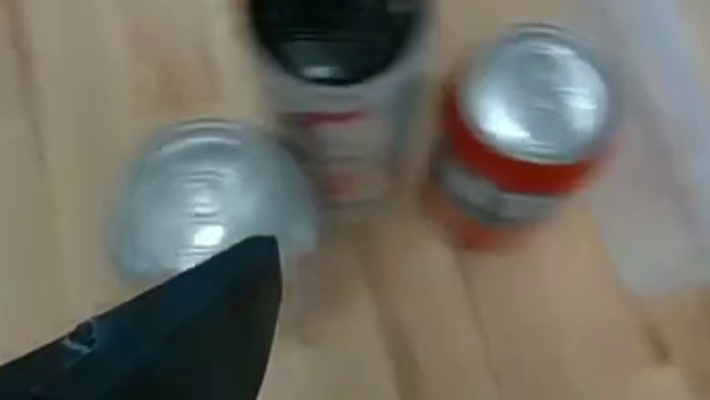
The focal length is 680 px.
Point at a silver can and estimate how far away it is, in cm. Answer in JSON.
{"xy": [214, 191], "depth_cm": 20.4}
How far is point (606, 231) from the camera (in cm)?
34.7
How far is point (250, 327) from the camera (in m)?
0.093
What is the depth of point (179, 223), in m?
0.199
